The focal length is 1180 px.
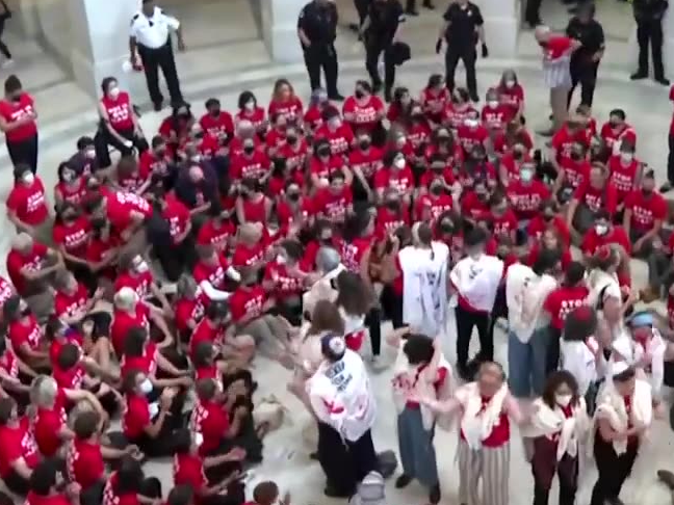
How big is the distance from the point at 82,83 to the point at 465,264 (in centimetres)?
798

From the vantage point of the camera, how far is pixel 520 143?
1185 cm

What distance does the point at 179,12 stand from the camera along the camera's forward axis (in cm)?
1783

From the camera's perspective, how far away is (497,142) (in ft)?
39.0

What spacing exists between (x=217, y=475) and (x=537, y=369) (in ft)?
8.81

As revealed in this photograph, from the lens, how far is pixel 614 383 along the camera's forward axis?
26.1ft

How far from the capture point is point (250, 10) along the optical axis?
17743 millimetres

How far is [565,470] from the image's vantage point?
845 cm

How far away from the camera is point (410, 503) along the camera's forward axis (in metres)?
9.22

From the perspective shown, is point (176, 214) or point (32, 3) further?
point (32, 3)

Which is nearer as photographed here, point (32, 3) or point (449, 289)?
point (449, 289)

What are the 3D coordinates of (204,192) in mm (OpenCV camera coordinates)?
(-1289, -587, 11730)

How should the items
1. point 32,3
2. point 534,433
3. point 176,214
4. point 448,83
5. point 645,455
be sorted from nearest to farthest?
point 534,433 < point 645,455 < point 176,214 < point 448,83 < point 32,3

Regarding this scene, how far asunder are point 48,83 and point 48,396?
8264 mm

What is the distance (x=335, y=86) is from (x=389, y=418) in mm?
6111

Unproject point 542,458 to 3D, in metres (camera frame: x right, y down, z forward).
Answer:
(1.43, 1.45, 8.17)

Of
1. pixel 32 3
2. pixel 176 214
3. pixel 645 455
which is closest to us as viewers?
pixel 645 455

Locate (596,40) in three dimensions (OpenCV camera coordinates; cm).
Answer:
(302, -249, 1353)

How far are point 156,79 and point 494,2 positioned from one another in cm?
464

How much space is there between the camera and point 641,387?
790 cm

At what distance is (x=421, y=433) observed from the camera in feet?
28.7

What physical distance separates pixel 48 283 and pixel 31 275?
0.16 meters

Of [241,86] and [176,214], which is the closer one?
[176,214]
